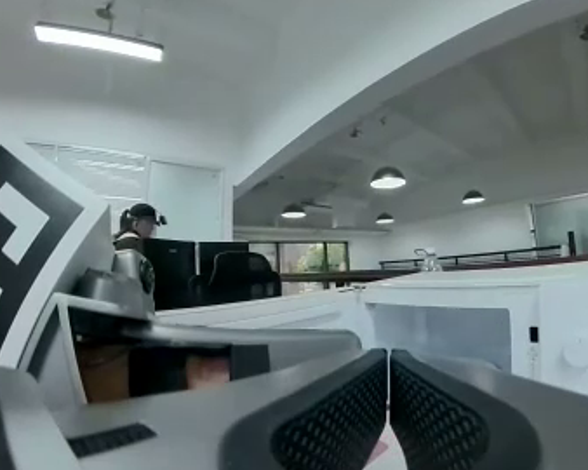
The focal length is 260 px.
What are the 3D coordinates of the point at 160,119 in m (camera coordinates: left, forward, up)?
(1.741, 3.256, 1.390)

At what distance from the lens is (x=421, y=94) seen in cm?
296.9

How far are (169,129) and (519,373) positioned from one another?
3.891 metres

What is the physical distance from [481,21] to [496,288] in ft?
4.411

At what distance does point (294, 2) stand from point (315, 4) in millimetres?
227

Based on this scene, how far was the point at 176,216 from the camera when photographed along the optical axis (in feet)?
10.805

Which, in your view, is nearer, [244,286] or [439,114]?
[244,286]

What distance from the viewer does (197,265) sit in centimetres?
177.4

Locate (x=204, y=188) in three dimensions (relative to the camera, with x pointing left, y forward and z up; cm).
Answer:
(114.7, 346.9, 56.7)

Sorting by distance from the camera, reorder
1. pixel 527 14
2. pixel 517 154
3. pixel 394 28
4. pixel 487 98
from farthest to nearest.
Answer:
pixel 517 154 > pixel 487 98 > pixel 394 28 > pixel 527 14

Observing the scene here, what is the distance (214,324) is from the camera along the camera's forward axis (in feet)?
1.262

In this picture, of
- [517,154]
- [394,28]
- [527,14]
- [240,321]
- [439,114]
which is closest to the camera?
[240,321]

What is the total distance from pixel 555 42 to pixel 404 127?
2.481 meters

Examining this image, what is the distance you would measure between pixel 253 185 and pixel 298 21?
202.5 centimetres

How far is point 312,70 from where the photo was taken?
2.155 meters

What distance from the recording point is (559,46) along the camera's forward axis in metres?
1.475

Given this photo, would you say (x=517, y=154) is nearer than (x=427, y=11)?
No

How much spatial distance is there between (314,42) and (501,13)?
183.0 centimetres

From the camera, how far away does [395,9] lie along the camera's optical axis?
1313 mm

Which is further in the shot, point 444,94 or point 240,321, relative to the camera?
point 444,94

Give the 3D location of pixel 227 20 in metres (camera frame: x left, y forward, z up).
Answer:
(0.920, 2.572, 2.316)

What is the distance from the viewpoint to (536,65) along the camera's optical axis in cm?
186.7

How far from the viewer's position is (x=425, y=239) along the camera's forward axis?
527.8 centimetres
